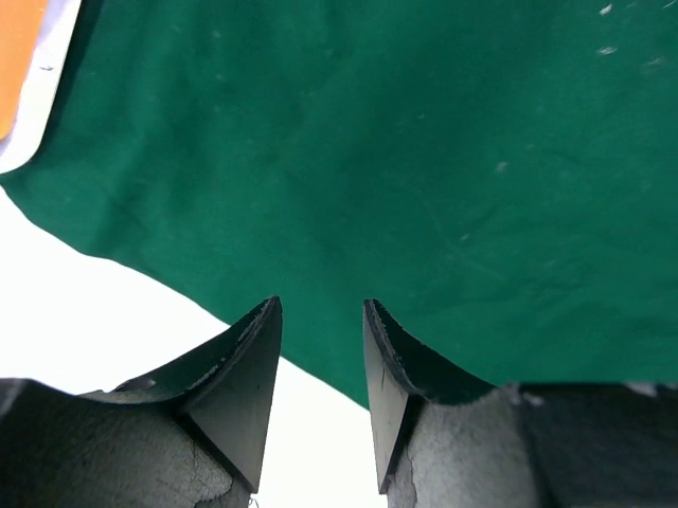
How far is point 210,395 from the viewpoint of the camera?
0.224 feet

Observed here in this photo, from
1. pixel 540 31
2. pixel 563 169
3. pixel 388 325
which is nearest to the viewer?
pixel 388 325

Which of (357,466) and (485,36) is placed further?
(357,466)

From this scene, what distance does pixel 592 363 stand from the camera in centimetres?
25.3

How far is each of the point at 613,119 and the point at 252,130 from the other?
17.2 centimetres

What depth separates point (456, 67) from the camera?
0.619 ft

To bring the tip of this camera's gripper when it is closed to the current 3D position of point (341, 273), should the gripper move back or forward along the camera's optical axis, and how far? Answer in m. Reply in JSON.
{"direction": "forward", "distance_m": 0.088}

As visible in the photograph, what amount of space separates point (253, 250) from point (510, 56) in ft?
0.523

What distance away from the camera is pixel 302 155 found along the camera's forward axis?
21.0cm

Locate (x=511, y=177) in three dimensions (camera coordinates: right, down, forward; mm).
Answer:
(87, -41, 208)

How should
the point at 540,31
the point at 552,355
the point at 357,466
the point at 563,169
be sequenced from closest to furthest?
the point at 540,31 → the point at 563,169 → the point at 552,355 → the point at 357,466

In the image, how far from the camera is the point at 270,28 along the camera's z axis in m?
0.181

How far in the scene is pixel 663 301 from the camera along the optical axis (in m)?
0.232

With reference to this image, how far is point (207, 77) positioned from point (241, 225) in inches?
3.00

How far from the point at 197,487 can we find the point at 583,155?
21.5 centimetres

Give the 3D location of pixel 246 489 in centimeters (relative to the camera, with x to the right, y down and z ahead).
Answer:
(-2.1, 5.3, 9.4)

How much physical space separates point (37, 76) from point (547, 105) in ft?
0.783

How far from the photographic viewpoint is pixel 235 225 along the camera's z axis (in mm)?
229

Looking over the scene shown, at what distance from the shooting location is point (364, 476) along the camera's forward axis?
0.314m

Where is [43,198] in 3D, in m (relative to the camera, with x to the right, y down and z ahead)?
(-0.154, -0.032, 0.216)

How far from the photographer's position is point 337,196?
21.8cm

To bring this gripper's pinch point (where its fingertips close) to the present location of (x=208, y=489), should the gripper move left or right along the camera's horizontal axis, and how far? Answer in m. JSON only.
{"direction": "left", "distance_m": 0.017}

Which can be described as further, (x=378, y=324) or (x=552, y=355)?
(x=552, y=355)

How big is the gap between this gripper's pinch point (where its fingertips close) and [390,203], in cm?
8.9

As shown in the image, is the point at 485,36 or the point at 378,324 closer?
the point at 378,324

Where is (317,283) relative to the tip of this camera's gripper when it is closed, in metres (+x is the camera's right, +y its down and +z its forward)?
(-0.006, -0.003, 0.091)

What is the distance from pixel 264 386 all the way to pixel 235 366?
0.103ft
